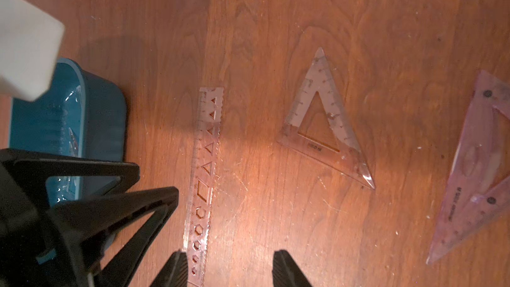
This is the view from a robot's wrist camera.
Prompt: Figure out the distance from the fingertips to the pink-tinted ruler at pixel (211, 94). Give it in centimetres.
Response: 17.2 centimeters.

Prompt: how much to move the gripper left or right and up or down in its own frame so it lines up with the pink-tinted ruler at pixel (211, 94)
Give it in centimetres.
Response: Left 2.7 centimeters, up 3.1 centimeters.

